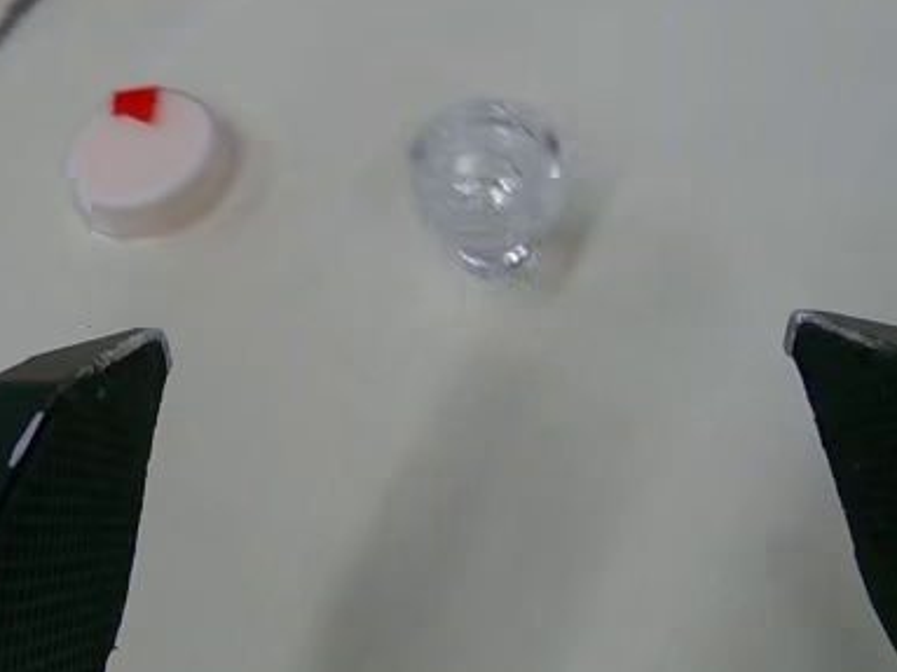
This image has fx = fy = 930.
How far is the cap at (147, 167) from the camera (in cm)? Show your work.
True size ≈ 3.9 cm
Edges: (94, 230), (202, 103)
Apparent size = √((202 - 94)² + (230 - 103)²) = 167 px
Distance from the camera = focal length · true size / apparent size = 930 · 3.9 / 167 = 21.7 cm
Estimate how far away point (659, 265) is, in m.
0.181
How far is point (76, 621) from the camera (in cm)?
7.4
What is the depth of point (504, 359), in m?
0.175
